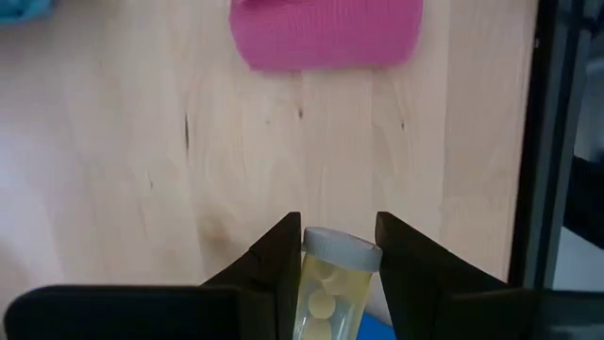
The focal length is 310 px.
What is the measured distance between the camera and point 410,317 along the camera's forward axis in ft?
0.24

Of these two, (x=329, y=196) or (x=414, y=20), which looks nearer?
(x=414, y=20)

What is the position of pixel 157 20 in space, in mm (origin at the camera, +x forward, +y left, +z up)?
(220, 107, 112)

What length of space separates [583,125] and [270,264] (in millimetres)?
257

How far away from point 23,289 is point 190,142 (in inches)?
8.43

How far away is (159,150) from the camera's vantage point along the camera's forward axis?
0.784 feet

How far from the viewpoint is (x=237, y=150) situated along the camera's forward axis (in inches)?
9.23

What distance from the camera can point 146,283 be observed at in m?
0.26

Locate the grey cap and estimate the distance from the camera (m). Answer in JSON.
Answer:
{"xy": [342, 247], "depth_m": 0.092}

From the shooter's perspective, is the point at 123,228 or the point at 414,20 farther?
the point at 123,228

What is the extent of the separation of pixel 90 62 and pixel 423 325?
0.904 ft

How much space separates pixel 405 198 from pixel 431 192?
0.066ft

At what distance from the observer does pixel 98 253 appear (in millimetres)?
261

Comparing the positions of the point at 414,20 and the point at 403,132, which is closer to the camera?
the point at 414,20

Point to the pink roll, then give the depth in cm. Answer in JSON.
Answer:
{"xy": [327, 33], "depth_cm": 17.3}

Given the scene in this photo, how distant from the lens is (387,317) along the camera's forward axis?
0.25m

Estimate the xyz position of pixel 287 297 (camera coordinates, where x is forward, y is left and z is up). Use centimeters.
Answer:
(7.4, 0.4, -3.0)

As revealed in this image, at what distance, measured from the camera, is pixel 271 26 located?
17.3 cm

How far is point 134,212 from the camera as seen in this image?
0.824 feet
